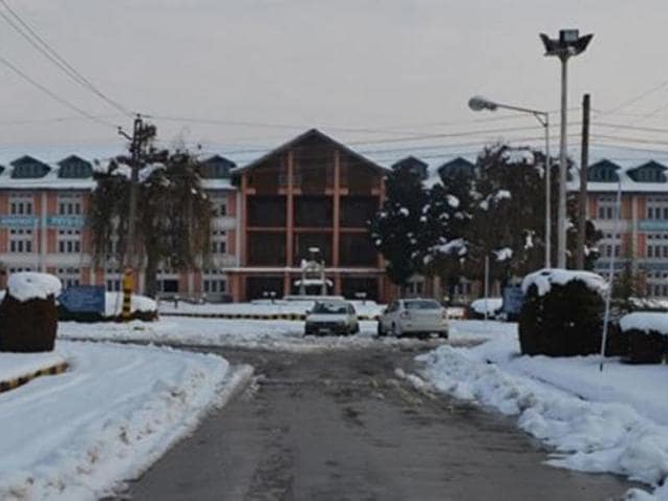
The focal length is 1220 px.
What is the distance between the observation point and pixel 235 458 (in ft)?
41.0

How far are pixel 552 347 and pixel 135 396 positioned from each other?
35.5ft

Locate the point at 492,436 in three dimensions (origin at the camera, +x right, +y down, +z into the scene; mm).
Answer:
(1900, 2234, 14640)

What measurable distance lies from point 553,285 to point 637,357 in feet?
13.8

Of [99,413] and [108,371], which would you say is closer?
[99,413]

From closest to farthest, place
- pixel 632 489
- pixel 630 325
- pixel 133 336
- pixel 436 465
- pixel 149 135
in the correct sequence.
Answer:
pixel 632 489
pixel 436 465
pixel 630 325
pixel 133 336
pixel 149 135

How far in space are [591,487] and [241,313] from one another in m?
61.3

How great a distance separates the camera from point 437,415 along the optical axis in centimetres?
1709

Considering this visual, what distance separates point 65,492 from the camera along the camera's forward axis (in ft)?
32.7

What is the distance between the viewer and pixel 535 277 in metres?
27.1

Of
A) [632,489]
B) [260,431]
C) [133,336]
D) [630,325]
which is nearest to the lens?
[632,489]

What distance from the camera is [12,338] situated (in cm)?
2933

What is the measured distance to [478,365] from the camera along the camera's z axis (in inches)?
1009

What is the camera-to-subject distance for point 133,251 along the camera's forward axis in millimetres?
61473

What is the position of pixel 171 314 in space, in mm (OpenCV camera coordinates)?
(-9161, 3635, 68754)

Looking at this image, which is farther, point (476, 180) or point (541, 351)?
point (476, 180)

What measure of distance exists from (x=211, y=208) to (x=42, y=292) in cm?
4040

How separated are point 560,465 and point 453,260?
67468 millimetres

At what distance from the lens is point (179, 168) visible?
6857cm

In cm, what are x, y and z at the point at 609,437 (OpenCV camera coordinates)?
(305, 207, 1349)

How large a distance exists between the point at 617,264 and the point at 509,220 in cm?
1488

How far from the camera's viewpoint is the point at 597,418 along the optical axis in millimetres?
14671

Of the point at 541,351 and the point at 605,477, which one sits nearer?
the point at 605,477
